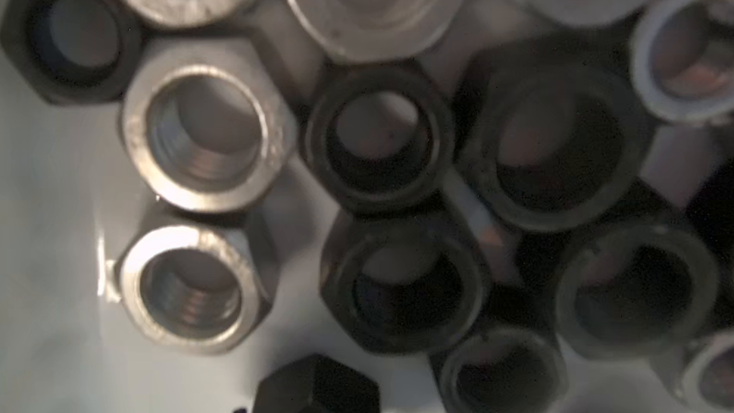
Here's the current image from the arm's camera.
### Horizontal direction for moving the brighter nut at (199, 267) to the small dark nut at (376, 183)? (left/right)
right

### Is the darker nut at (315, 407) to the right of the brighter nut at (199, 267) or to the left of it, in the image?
right

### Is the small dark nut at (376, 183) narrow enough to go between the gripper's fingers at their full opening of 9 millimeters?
no

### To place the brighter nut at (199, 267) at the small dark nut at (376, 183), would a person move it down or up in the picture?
up

